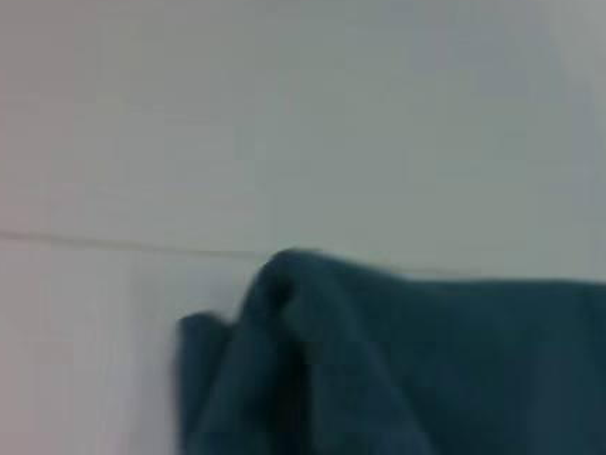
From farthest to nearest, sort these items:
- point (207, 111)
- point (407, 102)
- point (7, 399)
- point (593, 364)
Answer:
point (407, 102) > point (207, 111) > point (593, 364) > point (7, 399)

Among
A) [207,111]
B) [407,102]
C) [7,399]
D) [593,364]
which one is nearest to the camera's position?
[7,399]

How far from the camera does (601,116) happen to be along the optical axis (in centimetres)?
51.7

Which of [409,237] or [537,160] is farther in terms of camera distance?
[537,160]

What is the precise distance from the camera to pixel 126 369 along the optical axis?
283 millimetres

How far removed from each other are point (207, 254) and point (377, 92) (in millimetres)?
172

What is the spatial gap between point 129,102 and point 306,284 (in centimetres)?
15.3

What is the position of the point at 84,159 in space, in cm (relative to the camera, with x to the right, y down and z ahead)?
(-8.8, -2.8, 35.5)

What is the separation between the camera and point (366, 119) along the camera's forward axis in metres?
0.44

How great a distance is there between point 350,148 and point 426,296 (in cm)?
11.7

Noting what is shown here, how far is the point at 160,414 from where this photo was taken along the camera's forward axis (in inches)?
10.77

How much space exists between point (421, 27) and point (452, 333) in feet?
0.93

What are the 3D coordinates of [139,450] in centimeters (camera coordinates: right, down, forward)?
(-4.9, 6.7, 26.3)

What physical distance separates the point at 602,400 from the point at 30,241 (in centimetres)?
21.8

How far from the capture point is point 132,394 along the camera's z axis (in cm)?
27.6

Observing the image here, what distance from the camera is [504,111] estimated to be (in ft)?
1.60

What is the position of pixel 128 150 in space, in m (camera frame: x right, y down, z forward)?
(-0.073, -0.032, 0.367)

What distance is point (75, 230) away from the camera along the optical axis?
12.75 inches

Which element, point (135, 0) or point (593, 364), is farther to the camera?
point (135, 0)

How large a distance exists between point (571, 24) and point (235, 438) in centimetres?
46.1

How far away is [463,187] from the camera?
416mm

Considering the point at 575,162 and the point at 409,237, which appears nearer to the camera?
the point at 409,237

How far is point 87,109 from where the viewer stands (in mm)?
380
